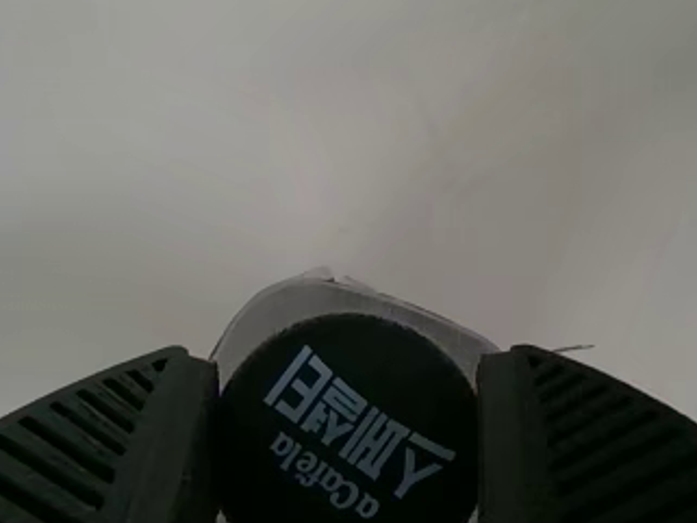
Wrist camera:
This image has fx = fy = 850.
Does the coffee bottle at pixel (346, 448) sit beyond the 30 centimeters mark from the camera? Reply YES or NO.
NO
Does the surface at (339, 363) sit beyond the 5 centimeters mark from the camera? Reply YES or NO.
YES
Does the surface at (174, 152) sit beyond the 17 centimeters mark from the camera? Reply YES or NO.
YES
